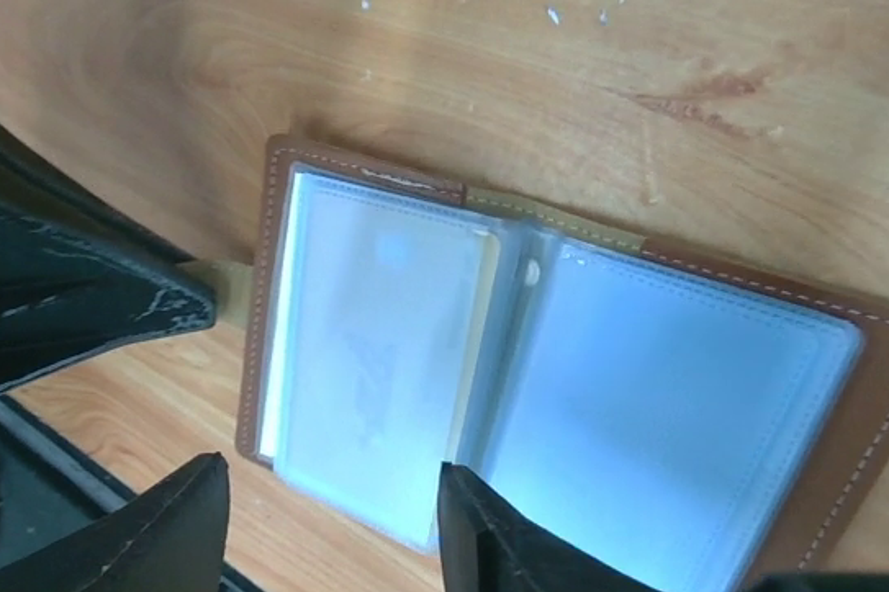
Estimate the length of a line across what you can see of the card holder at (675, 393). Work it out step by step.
Actual span ≈ 15.5 cm
Edge pixels: (251, 315), (873, 479)
Apparent span = √((873 - 251)² + (479 - 315)²) = 643 px
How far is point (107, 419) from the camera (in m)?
0.295
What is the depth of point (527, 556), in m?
0.091
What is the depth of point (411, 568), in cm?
22.2
